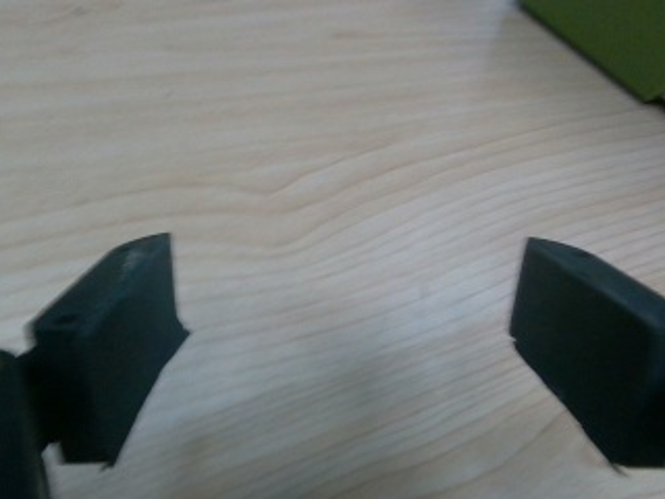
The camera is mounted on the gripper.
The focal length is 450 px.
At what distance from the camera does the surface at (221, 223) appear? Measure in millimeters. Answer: 160
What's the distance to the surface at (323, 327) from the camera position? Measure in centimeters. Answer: 14.1
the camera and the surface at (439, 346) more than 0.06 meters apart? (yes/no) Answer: Yes
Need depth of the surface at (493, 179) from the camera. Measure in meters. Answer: 0.192
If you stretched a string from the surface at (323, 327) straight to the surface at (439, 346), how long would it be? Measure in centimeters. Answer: 3.6
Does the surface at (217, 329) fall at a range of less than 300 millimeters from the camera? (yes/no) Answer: Yes
